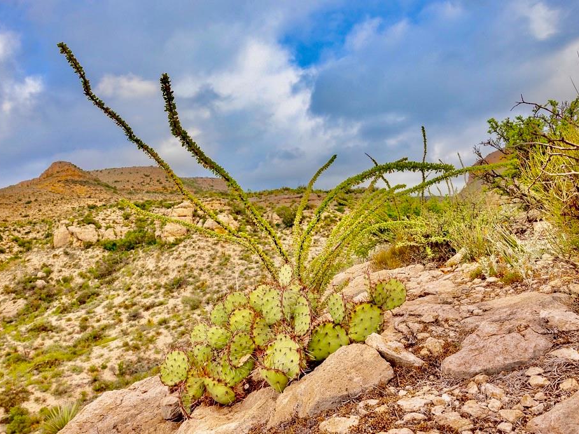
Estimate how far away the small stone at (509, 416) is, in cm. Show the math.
Edges: (498, 411), (523, 415)
Physical size: about 13.1 cm
Size in pixels = sqrt((523 - 498)^2 + (415 - 411)^2) = 25 px
Focal length: about 370 px
Depth = focal length * physical size / size in pixels = 370 * 13.1 / 25 = 193.9 cm
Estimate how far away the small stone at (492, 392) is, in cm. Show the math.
Edges: (480, 388), (505, 394)
Physical size: about 14.9 cm
Size in pixels = sqrt((505 - 480)^2 + (394 - 388)^2) = 26 px
Depth = focal length * physical size / size in pixels = 370 * 14.9 / 26 = 212.0 cm
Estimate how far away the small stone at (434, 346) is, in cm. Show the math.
Edges: (423, 344), (444, 344)
Physical size: about 16.4 cm
Size in pixels = 444 - 423 = 21 px
Depth = focal length * physical size / size in pixels = 370 * 16.4 / 21 = 289.0 cm
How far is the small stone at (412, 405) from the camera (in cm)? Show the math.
Edges: (398, 405), (431, 400)
Physical size: about 20.5 cm
Size in pixels = sqrt((431 - 398)^2 + (405 - 400)^2) = 33 px
Depth = focal length * physical size / size in pixels = 370 * 20.5 / 33 = 229.8 cm
